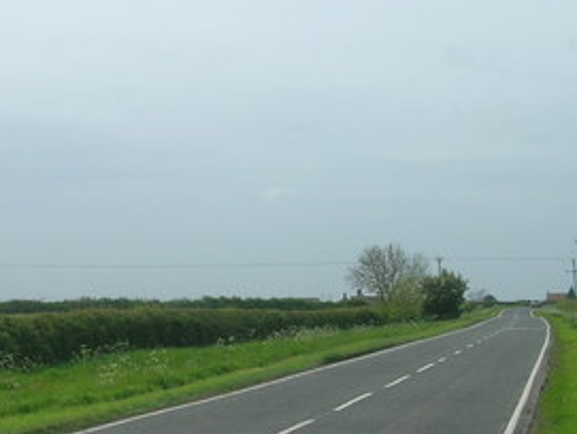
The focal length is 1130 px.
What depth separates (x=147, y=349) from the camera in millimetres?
46468

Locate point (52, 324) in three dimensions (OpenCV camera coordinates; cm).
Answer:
(-828, 377, 3888)

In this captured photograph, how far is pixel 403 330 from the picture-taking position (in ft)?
246

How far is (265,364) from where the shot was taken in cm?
3692

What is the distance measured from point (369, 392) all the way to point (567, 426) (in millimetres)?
7975

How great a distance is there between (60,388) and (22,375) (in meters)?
5.60

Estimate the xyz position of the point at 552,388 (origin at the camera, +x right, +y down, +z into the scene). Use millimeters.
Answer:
(5892, 3857, 25397)

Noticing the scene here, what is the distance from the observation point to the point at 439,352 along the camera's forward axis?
4520 centimetres

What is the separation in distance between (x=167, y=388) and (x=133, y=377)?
1.82 m

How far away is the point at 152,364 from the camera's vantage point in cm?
3468

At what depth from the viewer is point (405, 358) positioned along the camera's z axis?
40.5 meters

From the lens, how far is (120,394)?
82.0 ft

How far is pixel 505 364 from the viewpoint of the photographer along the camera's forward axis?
35.7m

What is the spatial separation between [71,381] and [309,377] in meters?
6.54

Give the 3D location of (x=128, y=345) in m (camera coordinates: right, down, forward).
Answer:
(-6.53, 5.27, 45.44)

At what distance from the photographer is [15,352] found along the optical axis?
3496 cm

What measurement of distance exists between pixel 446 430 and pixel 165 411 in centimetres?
606
